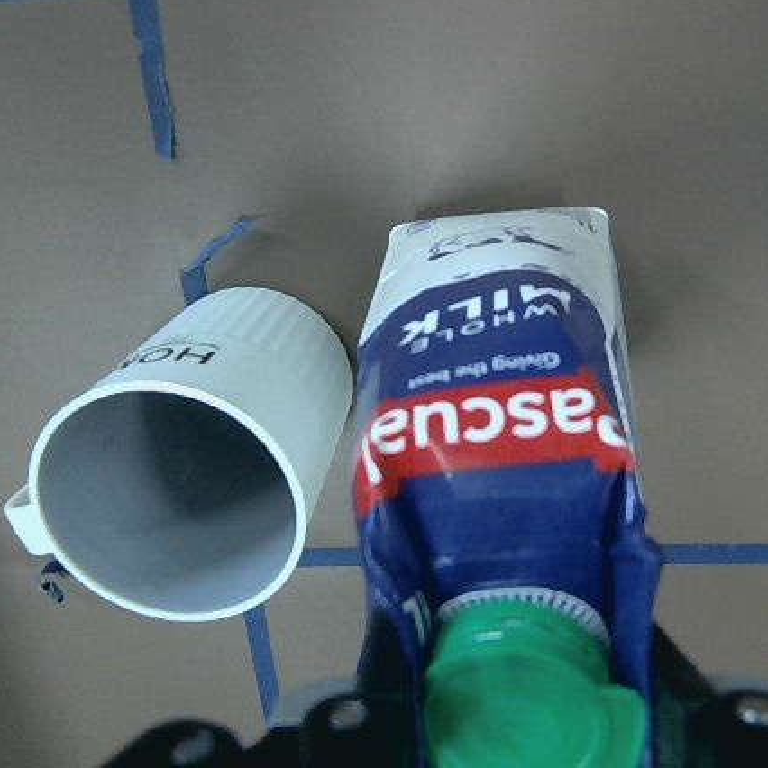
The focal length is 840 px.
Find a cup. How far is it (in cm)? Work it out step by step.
Location: (173, 487)
Endpoints: (117, 602), (269, 291)
Span in pixels = √((269 - 117)² + (602 - 291)²) = 346 px
Actual span ≈ 11.8 cm
Depth = focal length · actual span / span in pixels = 840 · 11.8 / 346 = 28.6 cm
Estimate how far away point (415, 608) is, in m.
0.13
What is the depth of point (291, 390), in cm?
26.9
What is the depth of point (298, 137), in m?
0.30
